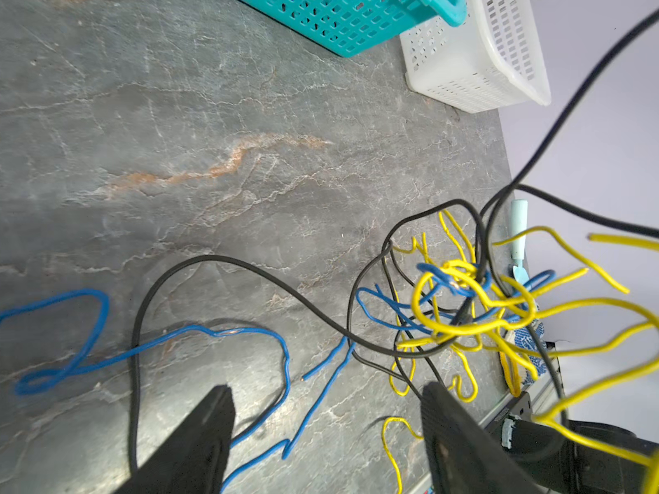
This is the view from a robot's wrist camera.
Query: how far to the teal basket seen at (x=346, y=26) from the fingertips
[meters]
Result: approximately 0.263 meters
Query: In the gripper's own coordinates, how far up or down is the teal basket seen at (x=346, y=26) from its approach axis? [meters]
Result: 0.135 meters up
